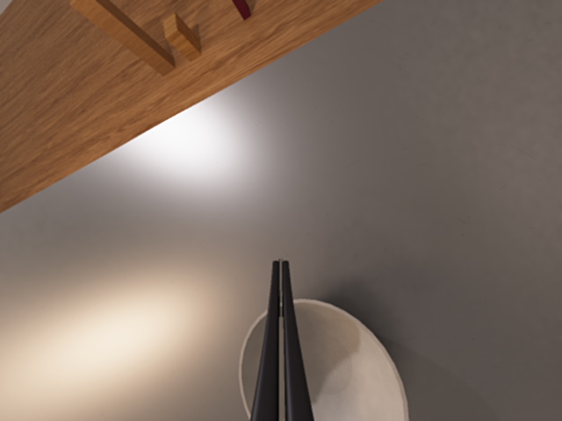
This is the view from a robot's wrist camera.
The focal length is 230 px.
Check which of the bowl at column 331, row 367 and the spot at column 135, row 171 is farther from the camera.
The spot at column 135, row 171.

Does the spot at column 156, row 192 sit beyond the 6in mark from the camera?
Yep.

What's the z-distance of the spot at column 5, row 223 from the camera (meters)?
Around 0.574m.

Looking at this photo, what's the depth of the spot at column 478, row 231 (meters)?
Around 0.202m.

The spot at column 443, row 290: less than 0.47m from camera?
Yep.

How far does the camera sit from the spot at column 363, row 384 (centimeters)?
Around 21.7cm.

